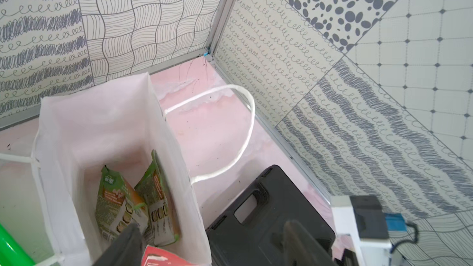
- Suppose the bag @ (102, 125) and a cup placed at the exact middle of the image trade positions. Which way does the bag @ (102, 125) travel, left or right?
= right
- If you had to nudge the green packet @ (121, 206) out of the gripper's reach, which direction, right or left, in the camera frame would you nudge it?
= left
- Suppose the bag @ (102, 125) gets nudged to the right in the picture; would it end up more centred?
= yes
